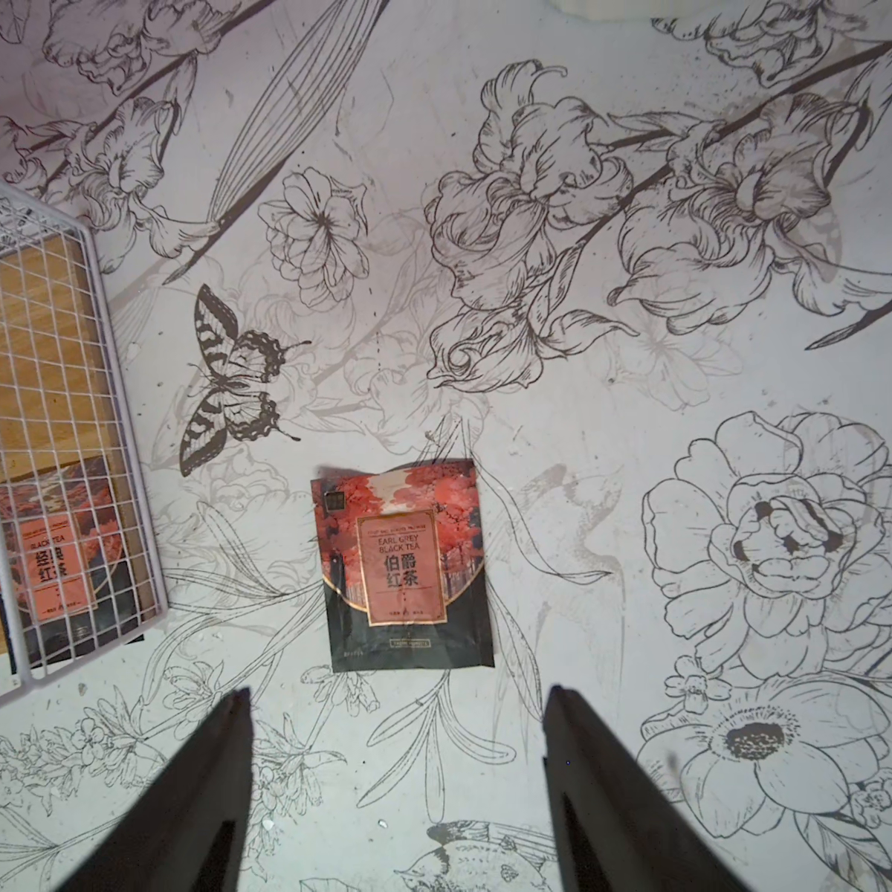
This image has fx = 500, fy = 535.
Could you estimate how far the orange-label tea bag at pixel (51, 540) is from the camera? (Unit: centimeters)
25.4
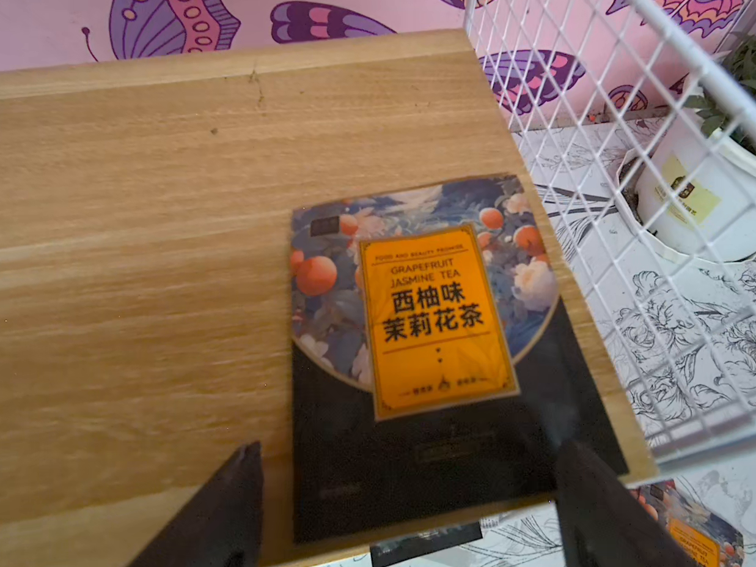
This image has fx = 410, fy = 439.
Could you estimate how far the orange-label tea bag at pixel (434, 328) is from the camera? (Unit: centimeters)
11.7
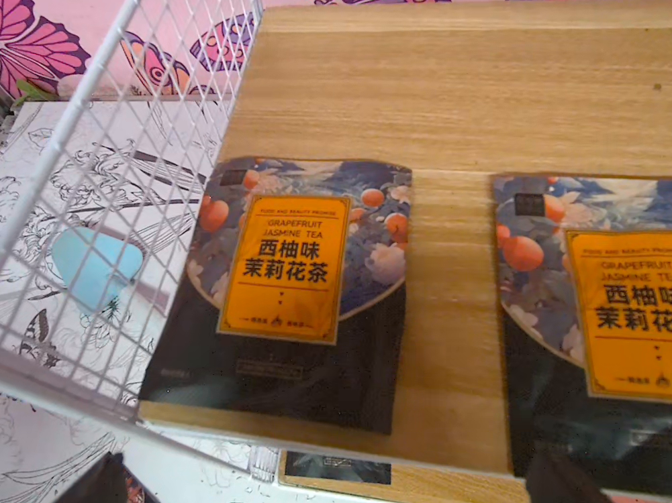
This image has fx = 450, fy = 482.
Could you estimate how far the orange-label tea bag at pixel (658, 352) is from the camera? (Unit: centimeters)
12.8
